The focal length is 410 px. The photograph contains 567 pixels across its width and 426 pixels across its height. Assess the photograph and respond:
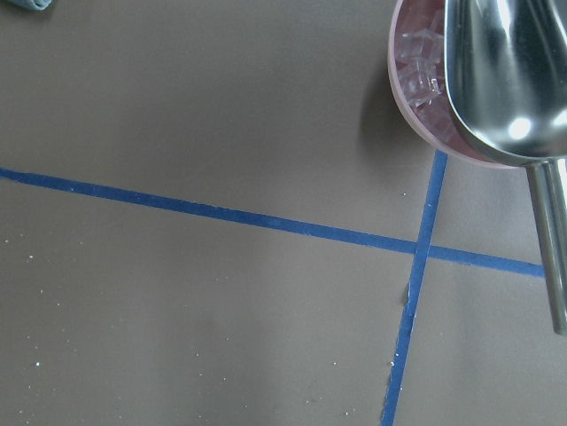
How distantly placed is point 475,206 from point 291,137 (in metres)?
0.156

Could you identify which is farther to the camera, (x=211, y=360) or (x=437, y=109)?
(x=211, y=360)

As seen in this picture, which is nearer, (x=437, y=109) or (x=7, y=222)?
(x=437, y=109)

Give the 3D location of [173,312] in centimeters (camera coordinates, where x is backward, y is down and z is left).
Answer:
(-33.7, 8.3, 9.2)

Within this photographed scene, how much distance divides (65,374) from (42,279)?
8.3cm

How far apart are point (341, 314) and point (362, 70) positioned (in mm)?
196

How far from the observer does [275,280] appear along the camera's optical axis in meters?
0.333

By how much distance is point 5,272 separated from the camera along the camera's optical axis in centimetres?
34.0

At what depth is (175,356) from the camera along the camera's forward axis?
1.112 feet

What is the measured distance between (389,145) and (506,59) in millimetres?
103

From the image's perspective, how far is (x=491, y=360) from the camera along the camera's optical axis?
330mm

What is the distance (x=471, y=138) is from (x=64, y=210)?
308mm

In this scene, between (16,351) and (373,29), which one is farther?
(16,351)

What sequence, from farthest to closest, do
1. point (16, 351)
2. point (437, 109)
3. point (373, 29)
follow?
point (16, 351) → point (373, 29) → point (437, 109)

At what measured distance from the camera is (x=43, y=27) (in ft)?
1.082

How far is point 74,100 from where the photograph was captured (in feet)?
1.088

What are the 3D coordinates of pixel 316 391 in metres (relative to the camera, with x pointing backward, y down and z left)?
(-0.336, 0.148, -0.026)

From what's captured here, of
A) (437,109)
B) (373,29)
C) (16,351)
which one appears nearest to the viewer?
(437,109)

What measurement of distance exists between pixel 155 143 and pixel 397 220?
0.670ft

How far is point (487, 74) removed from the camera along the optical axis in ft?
0.794

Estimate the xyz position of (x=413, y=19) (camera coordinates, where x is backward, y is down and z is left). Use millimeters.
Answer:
(-283, -133, -89)

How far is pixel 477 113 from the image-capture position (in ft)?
0.784

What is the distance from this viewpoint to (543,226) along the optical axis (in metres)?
0.224
